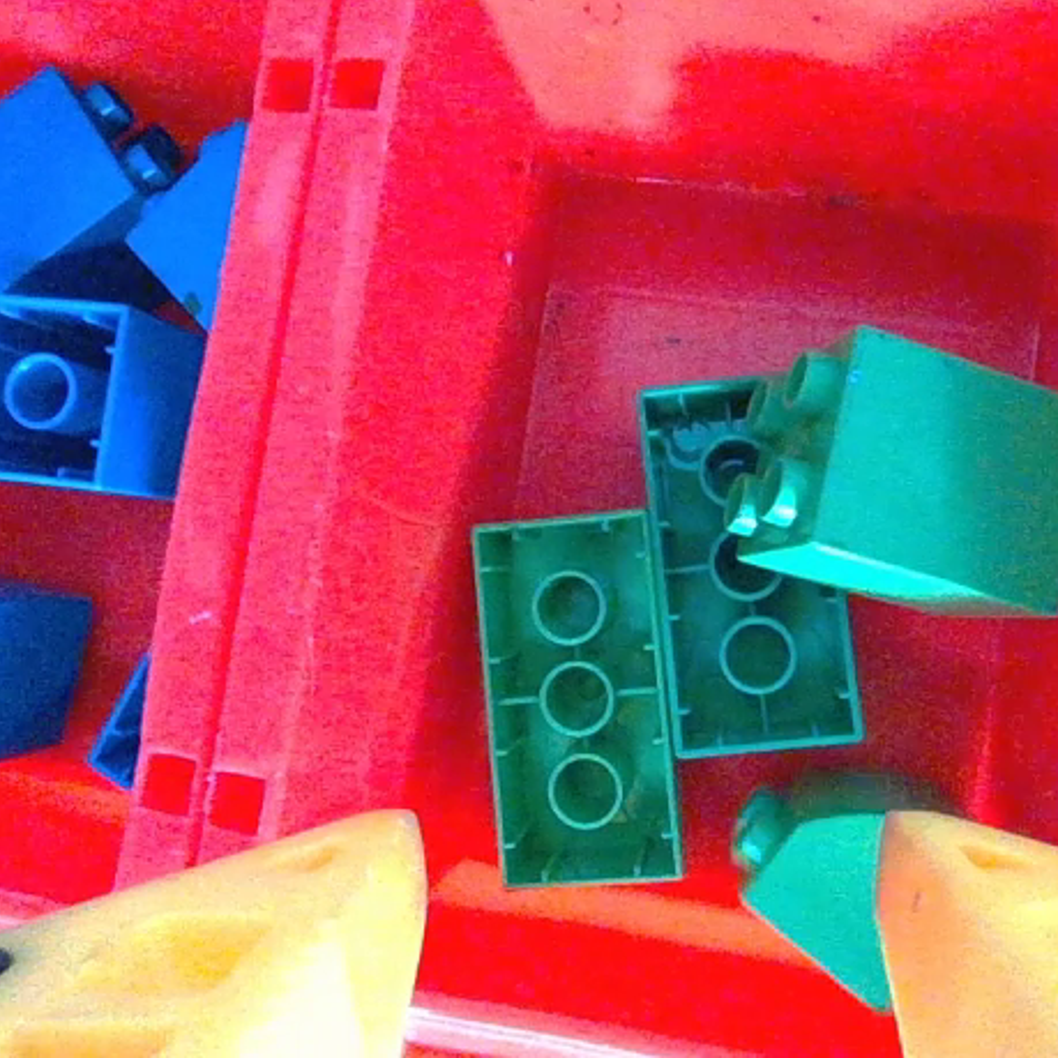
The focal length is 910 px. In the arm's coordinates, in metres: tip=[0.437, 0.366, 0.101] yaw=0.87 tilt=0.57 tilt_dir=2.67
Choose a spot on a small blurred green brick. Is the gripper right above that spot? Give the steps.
Small blurred green brick: at (819, 877)
Where the gripper would land: (701, 759)
Offset right in the picture ≈ 0.019 m
Offset up in the picture ≈ -0.017 m
Picture right, in the arm's axes = (cos(yaw), sin(yaw)) = (cos(0.87), sin(0.87)) = (0.645, 0.764)
Picture up, in the arm's axes = (-sin(yaw), cos(yaw)) = (-0.764, 0.645)
Move = offset right × picture right + offset up × picture up = 0.019 × (0.645, 0.764) + (-0.017) × (-0.764, 0.645) = (0.025, 0.004) m
Goal = tip + move = (0.437, 0.366) + (0.025, 0.004) = (0.462, 0.370) m
Distance to move = √(0.025² + 0.004²) = 0.025 m
Lined up (within 0.02 m)? 0.025 ≥ 0.02, so no
